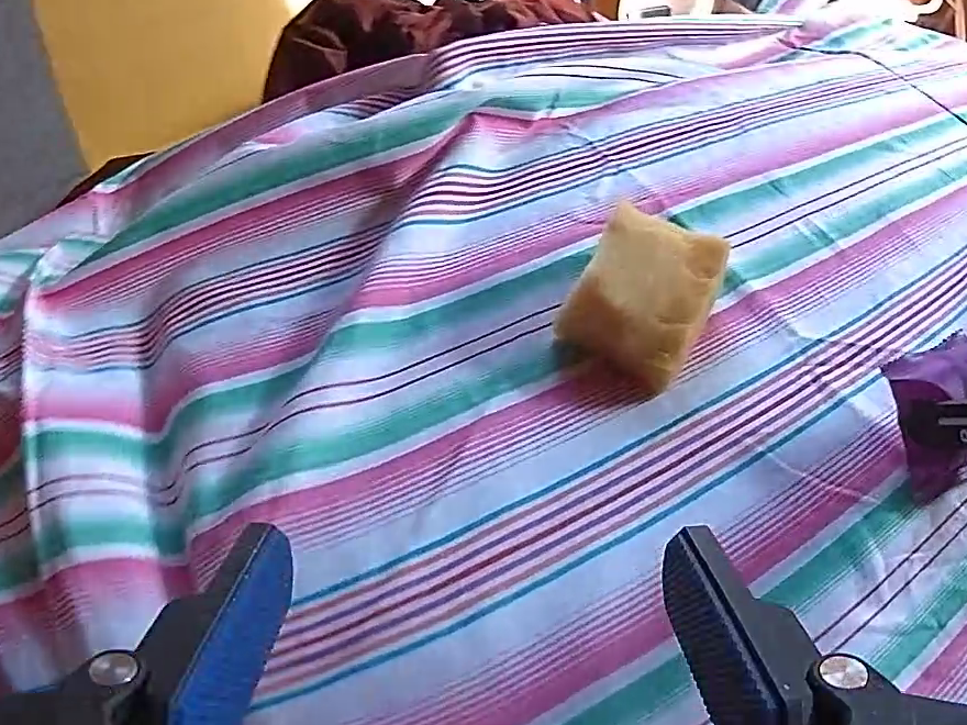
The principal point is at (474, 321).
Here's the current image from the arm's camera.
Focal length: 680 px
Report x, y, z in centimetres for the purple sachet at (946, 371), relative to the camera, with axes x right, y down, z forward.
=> 19.2, 0.7, 22.6
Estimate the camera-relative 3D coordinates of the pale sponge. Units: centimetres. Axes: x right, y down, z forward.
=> 7.1, -2.8, 27.4
